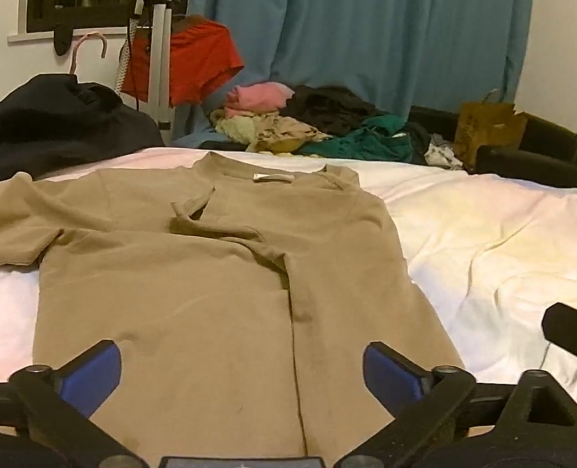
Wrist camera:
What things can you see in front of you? I can see a tan garment spread on a pale bed, a pile of clothes, a red garment, a dark item on the left, a pole, a hanger, a brown bag and a blue curtain.
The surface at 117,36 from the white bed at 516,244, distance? 1.535 m
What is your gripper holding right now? Nothing that can be seen.
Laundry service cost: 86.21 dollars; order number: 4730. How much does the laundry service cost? The laundry service costs 86.21 dollars.
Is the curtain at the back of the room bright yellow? No, the curtain at the back is blue.
